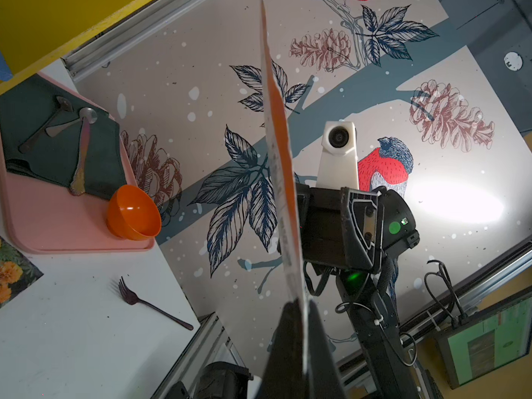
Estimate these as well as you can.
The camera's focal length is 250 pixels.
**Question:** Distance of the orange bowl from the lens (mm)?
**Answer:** around 531 millimetres

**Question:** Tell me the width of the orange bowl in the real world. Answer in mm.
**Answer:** around 104 millimetres

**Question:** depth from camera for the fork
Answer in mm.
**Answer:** around 455 millimetres

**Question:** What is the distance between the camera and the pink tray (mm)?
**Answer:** around 397 millimetres

